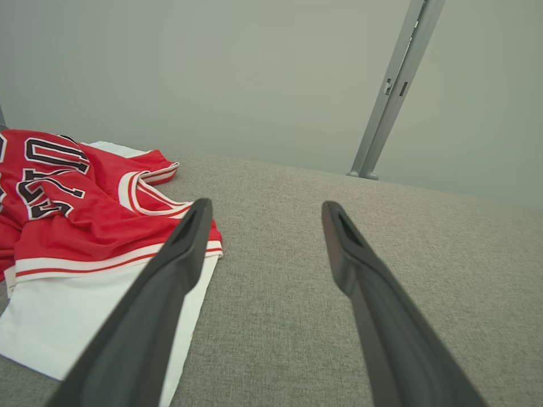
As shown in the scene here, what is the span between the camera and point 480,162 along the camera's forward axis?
0.771 m

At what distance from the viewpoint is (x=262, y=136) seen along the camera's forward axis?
0.659 m

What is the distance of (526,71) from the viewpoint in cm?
62.9

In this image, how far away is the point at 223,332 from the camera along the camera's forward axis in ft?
0.635

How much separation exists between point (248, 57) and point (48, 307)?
53.7cm

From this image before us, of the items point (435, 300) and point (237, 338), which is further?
point (435, 300)

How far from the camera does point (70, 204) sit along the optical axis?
0.222 metres

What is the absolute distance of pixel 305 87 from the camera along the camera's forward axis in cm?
60.7

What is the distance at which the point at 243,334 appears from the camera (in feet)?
0.642

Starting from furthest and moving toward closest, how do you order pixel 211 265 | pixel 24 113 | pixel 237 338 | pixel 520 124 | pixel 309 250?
pixel 520 124 > pixel 24 113 > pixel 309 250 > pixel 211 265 > pixel 237 338

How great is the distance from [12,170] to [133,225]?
117 millimetres

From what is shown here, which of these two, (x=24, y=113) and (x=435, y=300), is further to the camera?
(x=24, y=113)

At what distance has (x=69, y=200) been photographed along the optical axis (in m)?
0.224

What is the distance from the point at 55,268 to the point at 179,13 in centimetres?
49.4

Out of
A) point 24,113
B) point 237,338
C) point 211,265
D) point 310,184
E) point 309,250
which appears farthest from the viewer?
point 24,113

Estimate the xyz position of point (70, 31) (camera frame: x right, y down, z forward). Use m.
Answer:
(-0.366, -0.316, 0.457)

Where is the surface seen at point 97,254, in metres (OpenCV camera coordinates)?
(-0.138, 0.041, 0.208)

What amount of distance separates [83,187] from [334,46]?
54.5 cm

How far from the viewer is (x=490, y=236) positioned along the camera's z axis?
1.181ft

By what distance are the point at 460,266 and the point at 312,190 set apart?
0.187 meters

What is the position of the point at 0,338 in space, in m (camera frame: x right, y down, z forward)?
(-0.169, 0.085, 0.155)

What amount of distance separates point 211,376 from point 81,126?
0.614m

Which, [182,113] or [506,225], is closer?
[506,225]
